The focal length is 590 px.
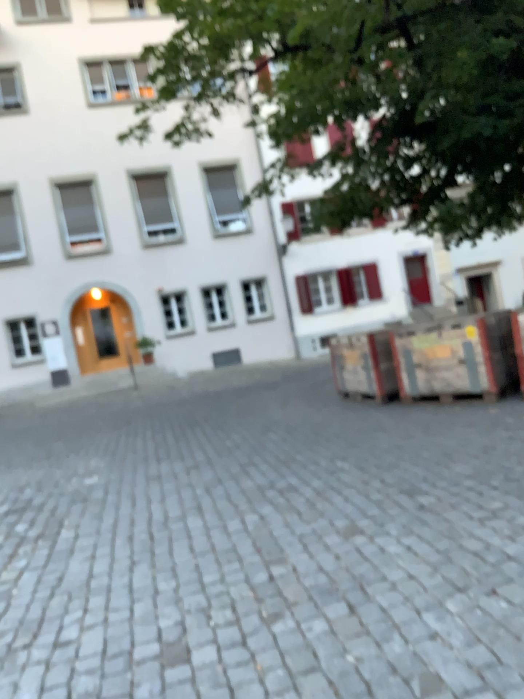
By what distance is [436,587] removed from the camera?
8.82ft

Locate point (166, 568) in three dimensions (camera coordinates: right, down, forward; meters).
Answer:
(-0.54, 1.29, 3.38)

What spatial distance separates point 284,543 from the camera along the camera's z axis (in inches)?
137

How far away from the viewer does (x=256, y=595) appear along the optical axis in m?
2.88

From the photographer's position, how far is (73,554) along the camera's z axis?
385 centimetres

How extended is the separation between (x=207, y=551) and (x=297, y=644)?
4.01 feet

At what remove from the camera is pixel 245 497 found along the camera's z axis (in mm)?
4527

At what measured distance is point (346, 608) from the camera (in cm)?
262

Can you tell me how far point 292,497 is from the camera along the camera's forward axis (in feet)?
14.3

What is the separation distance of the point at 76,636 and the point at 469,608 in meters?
1.78

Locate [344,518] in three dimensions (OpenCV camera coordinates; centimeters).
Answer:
(52, 111, 373)

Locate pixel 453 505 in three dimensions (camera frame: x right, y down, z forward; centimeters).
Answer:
(119, 101, 367)

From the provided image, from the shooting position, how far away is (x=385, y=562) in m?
3.02

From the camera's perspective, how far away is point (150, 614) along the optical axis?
9.39ft
